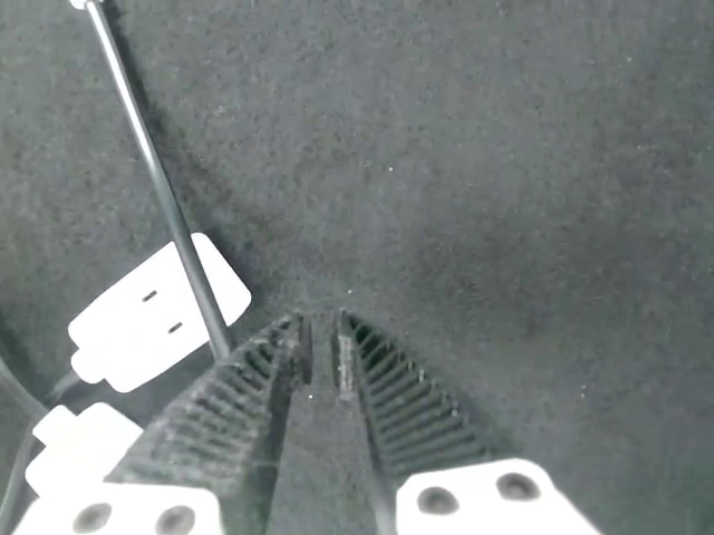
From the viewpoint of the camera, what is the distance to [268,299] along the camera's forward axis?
169mm

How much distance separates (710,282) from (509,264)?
0.067 m

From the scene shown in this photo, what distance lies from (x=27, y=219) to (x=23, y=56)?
0.172 ft

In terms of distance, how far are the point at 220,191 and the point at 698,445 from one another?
7.27 inches

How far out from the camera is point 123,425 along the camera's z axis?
0.524ft

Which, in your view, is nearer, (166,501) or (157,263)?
(166,501)

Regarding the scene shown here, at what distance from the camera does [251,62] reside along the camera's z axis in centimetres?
16.3

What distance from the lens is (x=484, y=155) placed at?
0.542 ft

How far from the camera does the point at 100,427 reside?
6.17 inches

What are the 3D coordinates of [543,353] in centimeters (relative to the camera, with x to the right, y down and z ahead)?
(6.5, 3.2, 17.1)

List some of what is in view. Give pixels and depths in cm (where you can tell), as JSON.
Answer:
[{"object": "socket", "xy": [157, 307], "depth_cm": 15.0}, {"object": "black cable", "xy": [157, 184]}]

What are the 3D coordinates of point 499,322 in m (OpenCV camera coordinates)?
(0.050, 0.021, 0.170)

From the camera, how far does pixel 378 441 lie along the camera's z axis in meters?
0.088

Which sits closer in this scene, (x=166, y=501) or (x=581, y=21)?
(x=166, y=501)

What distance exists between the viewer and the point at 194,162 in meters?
0.165

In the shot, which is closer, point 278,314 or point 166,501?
point 166,501

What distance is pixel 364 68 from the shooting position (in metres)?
0.163
